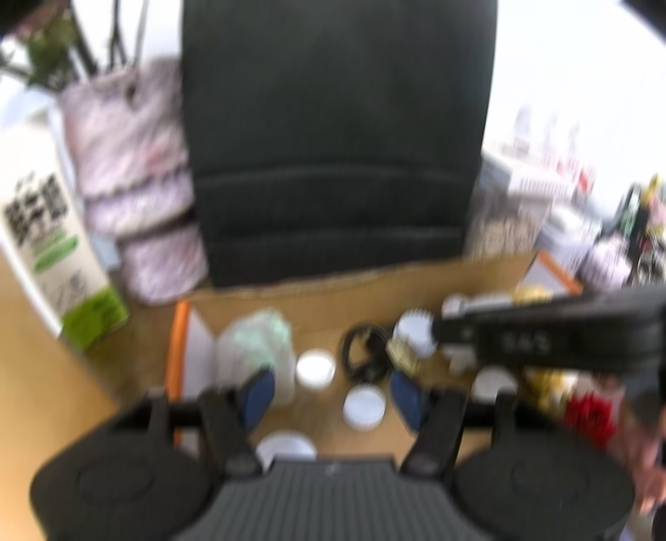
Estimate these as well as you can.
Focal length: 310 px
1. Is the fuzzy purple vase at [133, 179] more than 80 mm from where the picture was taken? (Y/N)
Y
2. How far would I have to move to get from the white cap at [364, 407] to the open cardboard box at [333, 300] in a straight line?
about 81 mm
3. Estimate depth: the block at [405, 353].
about 226 mm
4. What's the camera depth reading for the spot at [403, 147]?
about 226 mm
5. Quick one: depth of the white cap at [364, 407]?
about 206 mm
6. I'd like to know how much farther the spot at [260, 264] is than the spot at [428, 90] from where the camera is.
about 86 mm
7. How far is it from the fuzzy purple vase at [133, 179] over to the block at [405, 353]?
about 251 mm
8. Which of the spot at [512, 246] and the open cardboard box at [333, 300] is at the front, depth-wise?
the open cardboard box at [333, 300]
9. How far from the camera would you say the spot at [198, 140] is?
about 197 mm
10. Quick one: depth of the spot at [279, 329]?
about 200 mm
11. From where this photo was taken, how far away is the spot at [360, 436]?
about 197 mm
